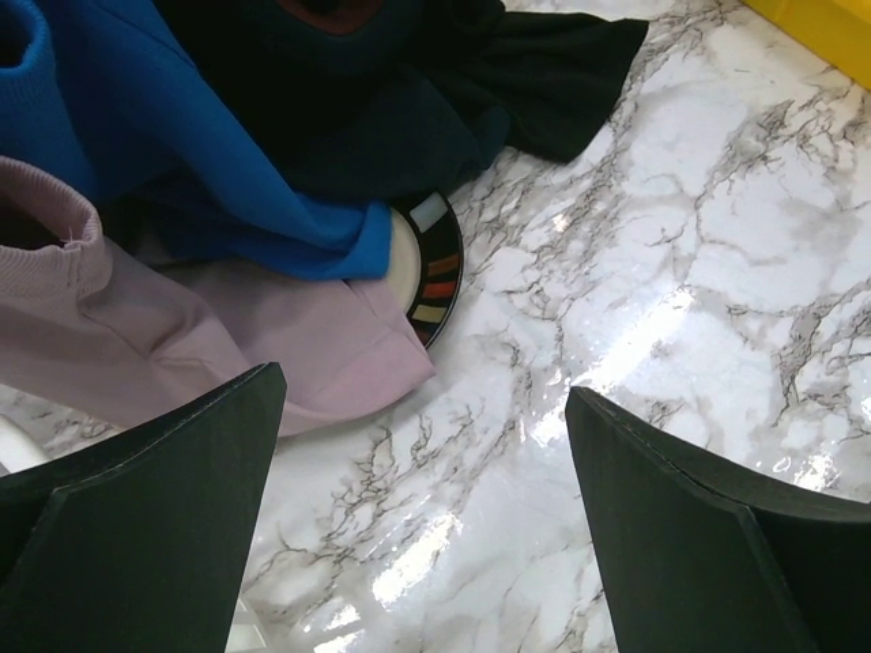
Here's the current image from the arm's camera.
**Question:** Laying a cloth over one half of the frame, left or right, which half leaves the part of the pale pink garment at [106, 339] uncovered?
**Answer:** right

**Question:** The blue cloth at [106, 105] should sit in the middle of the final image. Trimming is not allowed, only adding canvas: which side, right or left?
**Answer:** left

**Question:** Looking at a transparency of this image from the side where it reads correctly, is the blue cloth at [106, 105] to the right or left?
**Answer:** left

